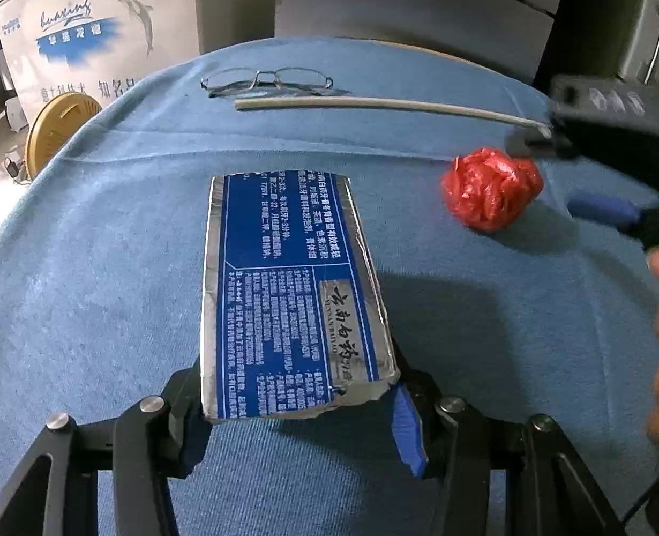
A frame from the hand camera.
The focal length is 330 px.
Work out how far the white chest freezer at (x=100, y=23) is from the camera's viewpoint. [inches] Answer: 23.9 inches from the camera.
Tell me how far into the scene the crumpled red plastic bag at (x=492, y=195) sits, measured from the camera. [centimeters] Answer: 18.8 centimeters from the camera.
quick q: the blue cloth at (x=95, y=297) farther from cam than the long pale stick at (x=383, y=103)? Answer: no
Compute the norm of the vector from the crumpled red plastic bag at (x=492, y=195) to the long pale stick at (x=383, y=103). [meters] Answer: About 0.167 meters apart.
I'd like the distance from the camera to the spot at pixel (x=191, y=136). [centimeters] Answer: 23.7 centimeters from the camera.
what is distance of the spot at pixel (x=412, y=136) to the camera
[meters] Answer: That's 0.270 meters.
